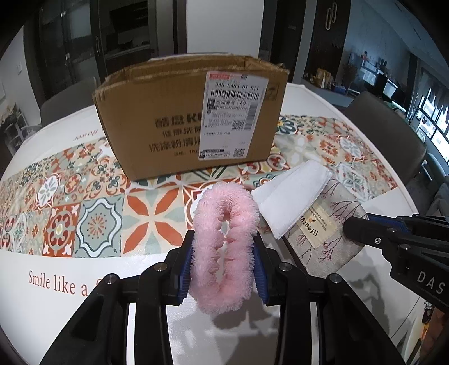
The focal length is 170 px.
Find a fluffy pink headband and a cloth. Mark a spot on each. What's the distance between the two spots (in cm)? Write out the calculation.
Fluffy pink headband: at (226, 202), depth ≈ 11.2 cm
Cloth: at (311, 180), depth ≈ 14.3 cm
Gap in the image plane ≈ 8.0 cm
Depth gap = 14.3 - 11.2 = 3.1 cm
Distance = sqrt(gap in the image plane^2 + depth gap^2) = sqrt(8.0^2 + 3.1^2) = 8.6 cm
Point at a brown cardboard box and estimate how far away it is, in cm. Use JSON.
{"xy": [148, 104], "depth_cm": 15.8}
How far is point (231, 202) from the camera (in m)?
0.11
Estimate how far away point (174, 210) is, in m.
0.22
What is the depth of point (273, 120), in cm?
21.6
